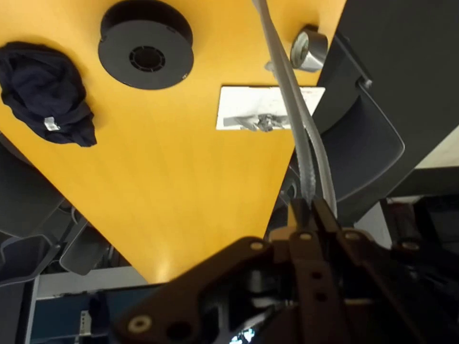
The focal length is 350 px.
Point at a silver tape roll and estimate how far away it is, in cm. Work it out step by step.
Pixel: (315, 51)
Edges: (304, 70), (314, 30)
Size in the image = √((314 - 304)² + (70 - 30)²) = 41 px
Real size ≈ 9.1 cm
Distance from the camera = focal length · real size / size in the image = 350 · 9.1 / 41 = 77.7 cm
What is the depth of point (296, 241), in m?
0.126
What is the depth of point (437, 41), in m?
2.241
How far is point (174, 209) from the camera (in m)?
1.694
